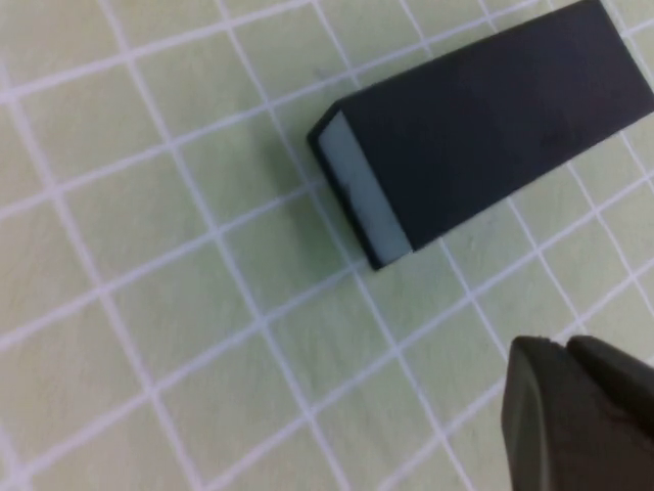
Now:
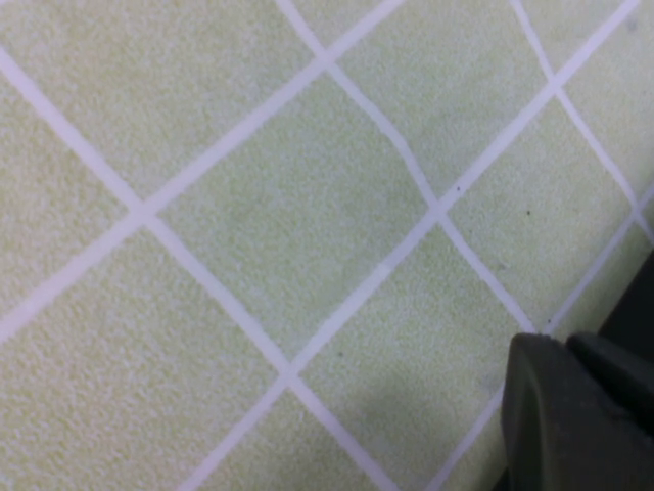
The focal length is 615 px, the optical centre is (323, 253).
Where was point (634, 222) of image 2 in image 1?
[419, 49]
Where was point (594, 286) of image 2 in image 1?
[388, 65]
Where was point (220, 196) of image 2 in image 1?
out of view
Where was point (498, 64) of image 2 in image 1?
out of view
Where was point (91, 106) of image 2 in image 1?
out of view
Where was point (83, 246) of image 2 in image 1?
out of view
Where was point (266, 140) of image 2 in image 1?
out of view
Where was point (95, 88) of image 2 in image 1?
out of view
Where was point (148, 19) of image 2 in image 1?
out of view
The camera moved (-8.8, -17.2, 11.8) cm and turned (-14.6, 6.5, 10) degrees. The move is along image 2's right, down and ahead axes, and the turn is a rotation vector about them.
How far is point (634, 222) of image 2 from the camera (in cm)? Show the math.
In image 1: (419, 49)
Lens distortion: small
Corrected for the turn = (419, 49) rotated by (14.6, -6.5, -10) degrees = (300, -152)
Disparity in y = -152 − 222 = -374 px
Pixels from centre = -152 − 253 = -405 px
Depth = (focal length × move down − pixels from centre × move ahead) ÷ disparity = (615 × (-17.2) − (-405) × 11.8) ÷ (-374) = (-10578 − (-4779)) ÷ (-374) = -5799 ÷ (-374) = 15.5 cm
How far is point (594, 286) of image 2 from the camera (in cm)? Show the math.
In image 1: (388, 65)
Lens distortion: small
Corrected for the turn = (388, 65) rotated by (14.6, -6.5, -10) degrees = (269, -127)
Disparity in y = -127 − 286 = -413 px
Pixels from centre = -127 − 253 = -380 px
Depth = (focal length × move down − pixels from centre × move ahead) ÷ disparity = (615 × (-17.2) − (-380) × 11.8) ÷ (-413) = (-10578 − (-4484)) ÷ (-413) = -6094 ÷ (-413) = 14.8 cm
